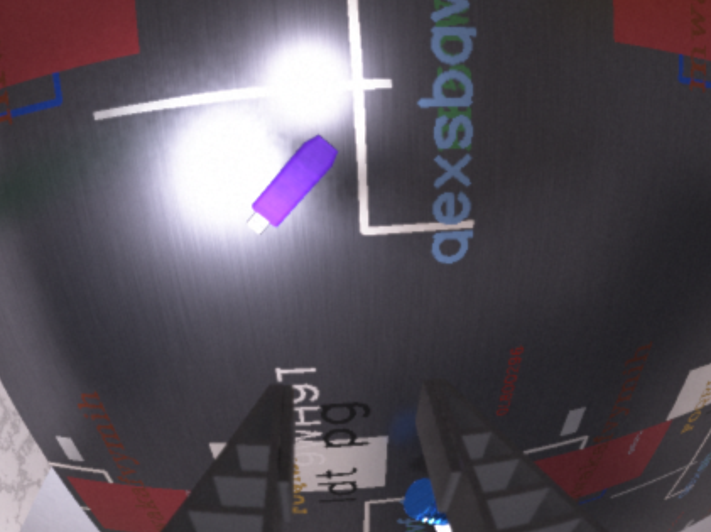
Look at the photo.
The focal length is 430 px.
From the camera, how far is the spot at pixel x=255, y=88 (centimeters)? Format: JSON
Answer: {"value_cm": 15}
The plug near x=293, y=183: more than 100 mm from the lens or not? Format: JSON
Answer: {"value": true}
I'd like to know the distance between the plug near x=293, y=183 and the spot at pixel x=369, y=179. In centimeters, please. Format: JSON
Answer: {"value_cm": 3}
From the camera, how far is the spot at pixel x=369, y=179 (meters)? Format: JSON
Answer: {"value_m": 0.17}
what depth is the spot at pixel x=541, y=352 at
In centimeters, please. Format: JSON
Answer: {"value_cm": 23}
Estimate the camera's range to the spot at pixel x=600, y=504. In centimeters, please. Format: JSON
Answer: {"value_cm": 33}
